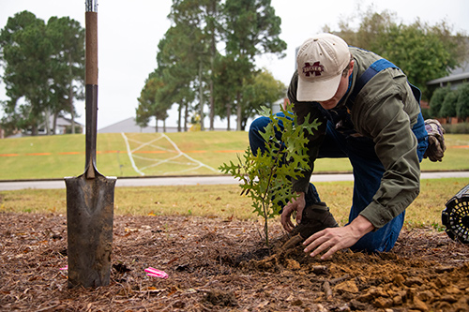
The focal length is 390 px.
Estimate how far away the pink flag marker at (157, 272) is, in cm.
262.1
